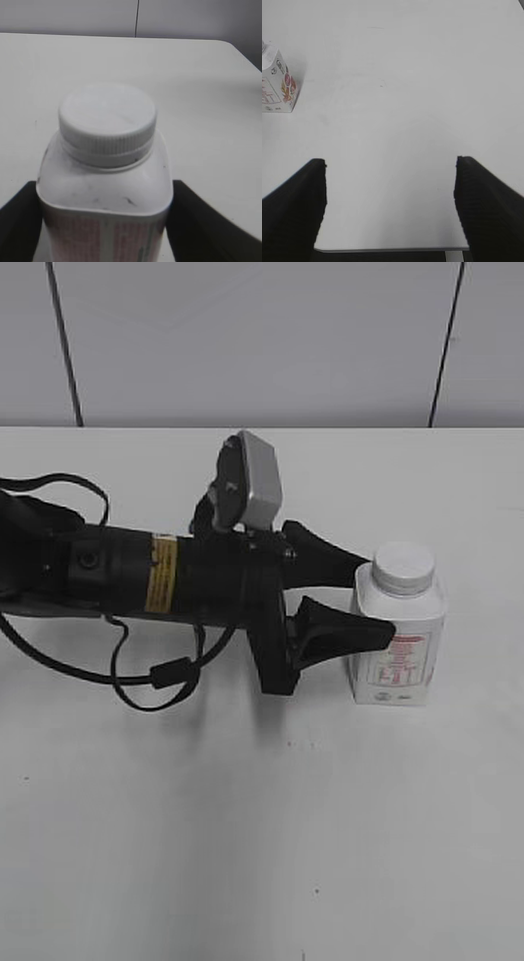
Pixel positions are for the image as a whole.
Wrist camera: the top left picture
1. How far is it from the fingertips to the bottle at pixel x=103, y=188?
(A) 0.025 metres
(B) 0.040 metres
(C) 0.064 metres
(A) 0.025 metres
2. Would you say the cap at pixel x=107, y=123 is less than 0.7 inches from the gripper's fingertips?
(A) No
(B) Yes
(A) No
